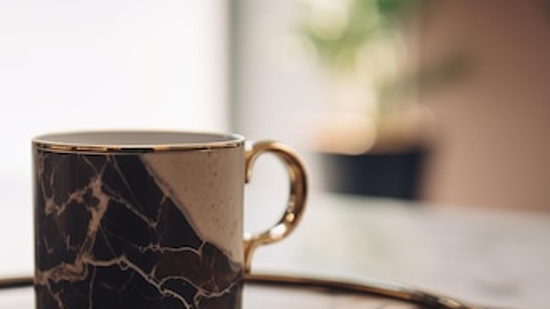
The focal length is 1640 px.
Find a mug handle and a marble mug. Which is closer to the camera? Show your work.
Mug handle: at (292, 196), depth ≈ 61.0 cm
Marble mug: at (147, 230), depth ≈ 54.3 cm
Compare the depths: 54.3 < 61.0
Closer: marble mug
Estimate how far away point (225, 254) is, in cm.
56.2
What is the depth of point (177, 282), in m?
0.551
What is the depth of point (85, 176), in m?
0.544
